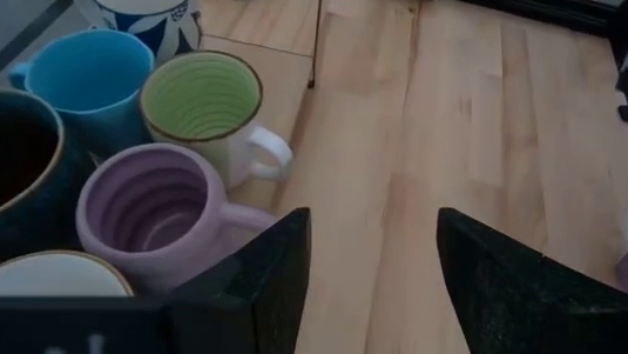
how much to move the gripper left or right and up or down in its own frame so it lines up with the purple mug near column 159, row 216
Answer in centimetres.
15 cm left / 8 cm down
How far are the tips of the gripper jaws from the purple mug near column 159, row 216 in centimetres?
around 24 cm
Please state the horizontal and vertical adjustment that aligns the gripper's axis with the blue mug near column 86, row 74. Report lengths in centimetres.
23 cm left / 2 cm up
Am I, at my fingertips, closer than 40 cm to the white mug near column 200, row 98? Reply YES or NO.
YES
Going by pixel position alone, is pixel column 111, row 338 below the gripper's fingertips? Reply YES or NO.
YES
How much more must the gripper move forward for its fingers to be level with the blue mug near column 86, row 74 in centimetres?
around 22 cm
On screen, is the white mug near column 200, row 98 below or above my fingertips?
above
